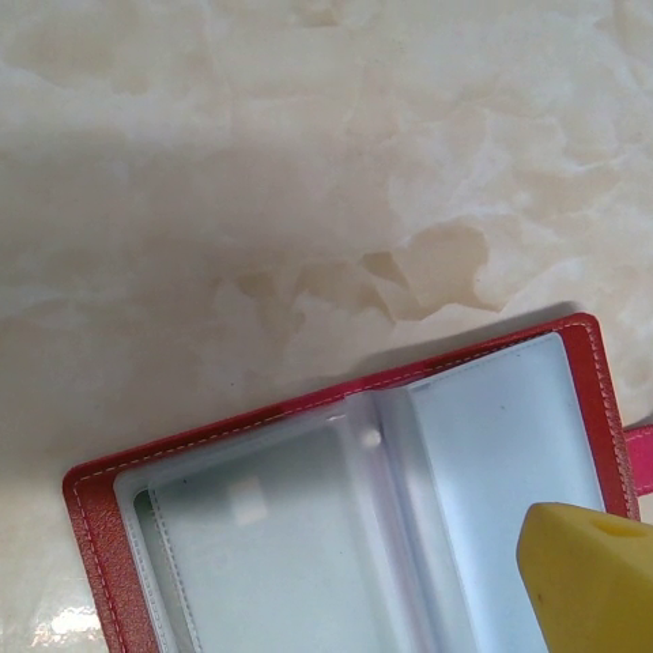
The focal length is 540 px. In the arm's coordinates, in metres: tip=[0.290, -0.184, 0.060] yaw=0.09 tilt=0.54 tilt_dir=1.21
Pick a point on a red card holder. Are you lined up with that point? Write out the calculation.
Red card holder: pixel (97, 517)
Spot straight below the gripper: (208, 467)
Offset right in the image ≈ -0.028 m
Offset up in the image ≈ -0.012 m
Image right, in the arm's axes = (cos(yaw), sin(yaw)) = (cos(0.09), sin(0.09)) = (0.996, 0.090)
Image up, in the arm's axes = (-sin(yaw), cos(yaw)) = (-0.090, 0.996)
Move = offset right × image right + offset up × image up = -0.028 × (0.996, 0.090) + (-0.012) × (-0.090, 0.996) = (-0.027, -0.014) m
New position = tip + move = (0.290, -0.184) + (-0.027, -0.014) = (0.263, -0.198) m
Length of the move = √((-0.027)² + (-0.014)²) = 0.030 m
Lined up (within 0.02 m)? 0.030 ≥ 0.02, so no
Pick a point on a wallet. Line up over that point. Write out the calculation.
Wallet: pixel (344, 517)
Spot straight below the gripper: (208, 467)
Offset right in the image ≈ 0.038 m
Offset up in the image ≈ -0.015 m
Image right, in the arm's axes = (cos(yaw), sin(yaw)) = (cos(0.09), sin(0.09)) = (0.996, 0.090)
Image up, in the arm's axes = (-sin(yaw), cos(yaw)) = (-0.090, 0.996)
Move = offset right × image right + offset up × image up = 0.038 × (0.996, 0.090) + (-0.015) × (-0.090, 0.996) = (0.039, -0.012) m
New position = tip + move = (0.290, -0.184) + (0.039, -0.012) = (0.329, -0.196) m
Length of the move = √(0.039² + (-0.012)²) = 0.041 m
Lined up before the move (within 0.02 m)? 0.041 ≥ 0.02, so no
